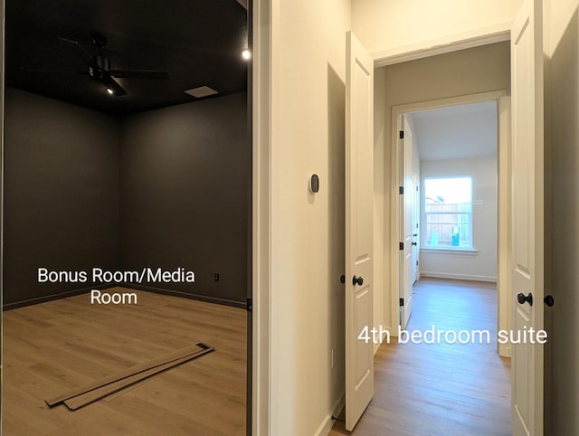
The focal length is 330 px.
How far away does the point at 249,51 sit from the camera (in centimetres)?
150

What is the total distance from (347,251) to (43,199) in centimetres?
481

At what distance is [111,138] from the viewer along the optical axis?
18.9 feet

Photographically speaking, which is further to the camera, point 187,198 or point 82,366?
point 187,198

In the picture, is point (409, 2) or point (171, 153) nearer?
point (409, 2)

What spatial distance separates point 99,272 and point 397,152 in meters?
5.10

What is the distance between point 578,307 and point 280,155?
1551mm

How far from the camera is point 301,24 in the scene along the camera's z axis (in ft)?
5.81

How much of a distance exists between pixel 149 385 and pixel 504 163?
3.65 meters

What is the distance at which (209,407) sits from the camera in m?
2.31

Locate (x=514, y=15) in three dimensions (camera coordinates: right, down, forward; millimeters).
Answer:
(1422, -1279, 2102)

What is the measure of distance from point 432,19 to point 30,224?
5.37 metres

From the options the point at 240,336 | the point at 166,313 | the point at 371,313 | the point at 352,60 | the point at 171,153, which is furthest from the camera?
the point at 171,153

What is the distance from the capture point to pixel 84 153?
5336mm

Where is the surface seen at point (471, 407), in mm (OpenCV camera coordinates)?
(1266, 1317, 2309)

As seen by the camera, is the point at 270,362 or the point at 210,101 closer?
the point at 270,362

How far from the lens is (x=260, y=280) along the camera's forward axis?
1472 millimetres

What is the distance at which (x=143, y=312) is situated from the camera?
14.7ft

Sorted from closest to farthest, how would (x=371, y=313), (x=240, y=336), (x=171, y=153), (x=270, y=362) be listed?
(x=270, y=362)
(x=371, y=313)
(x=240, y=336)
(x=171, y=153)

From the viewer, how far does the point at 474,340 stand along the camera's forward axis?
11.6 ft

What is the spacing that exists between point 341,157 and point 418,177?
480 centimetres

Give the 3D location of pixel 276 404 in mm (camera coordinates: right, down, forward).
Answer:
(-59, 847, 1507)

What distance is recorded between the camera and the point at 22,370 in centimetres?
278
